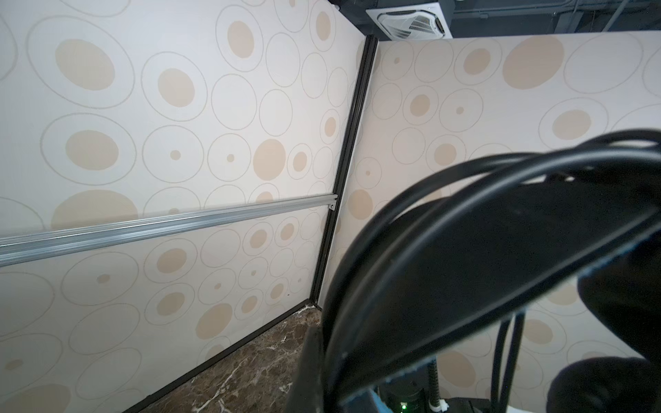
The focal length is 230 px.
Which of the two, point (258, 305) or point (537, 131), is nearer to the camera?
point (537, 131)

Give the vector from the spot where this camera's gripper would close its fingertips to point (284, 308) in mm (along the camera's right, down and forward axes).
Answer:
(-167, 325, 815)

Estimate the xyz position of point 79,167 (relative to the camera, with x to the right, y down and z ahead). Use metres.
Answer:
(-0.379, -0.056, 0.352)

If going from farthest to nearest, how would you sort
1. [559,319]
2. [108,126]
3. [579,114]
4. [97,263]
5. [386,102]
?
1. [386,102]
2. [559,319]
3. [579,114]
4. [97,263]
5. [108,126]

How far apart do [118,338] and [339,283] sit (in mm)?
637

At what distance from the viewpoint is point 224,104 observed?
18.93 inches

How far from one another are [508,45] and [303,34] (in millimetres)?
494

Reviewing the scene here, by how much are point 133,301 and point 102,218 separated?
0.617 feet

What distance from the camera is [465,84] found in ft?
2.01

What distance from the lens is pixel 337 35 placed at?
0.66 m

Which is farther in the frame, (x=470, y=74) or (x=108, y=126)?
(x=470, y=74)

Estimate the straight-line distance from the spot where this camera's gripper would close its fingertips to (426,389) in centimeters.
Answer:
25.9

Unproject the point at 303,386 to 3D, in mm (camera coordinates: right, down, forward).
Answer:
(-7, 45, 62)

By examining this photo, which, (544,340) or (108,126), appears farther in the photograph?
(544,340)

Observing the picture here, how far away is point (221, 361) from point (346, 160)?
70.8 cm

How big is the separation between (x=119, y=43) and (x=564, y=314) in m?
0.99

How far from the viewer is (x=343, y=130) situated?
2.698ft

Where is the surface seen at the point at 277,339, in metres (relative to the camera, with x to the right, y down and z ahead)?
(-0.167, 0.413, 0.765)

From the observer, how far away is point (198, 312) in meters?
0.61

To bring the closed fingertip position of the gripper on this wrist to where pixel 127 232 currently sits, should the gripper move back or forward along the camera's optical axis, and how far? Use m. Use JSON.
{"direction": "forward", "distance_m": 0.310}

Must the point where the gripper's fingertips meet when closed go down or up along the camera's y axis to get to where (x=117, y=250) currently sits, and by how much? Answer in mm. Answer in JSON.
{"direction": "down", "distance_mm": 26}

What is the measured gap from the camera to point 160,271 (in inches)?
19.73

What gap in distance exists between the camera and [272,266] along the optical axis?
0.77 m

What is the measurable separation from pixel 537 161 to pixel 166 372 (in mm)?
823

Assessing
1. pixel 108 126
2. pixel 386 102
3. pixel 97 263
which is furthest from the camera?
pixel 386 102

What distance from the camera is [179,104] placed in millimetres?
422

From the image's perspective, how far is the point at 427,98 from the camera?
0.68 metres
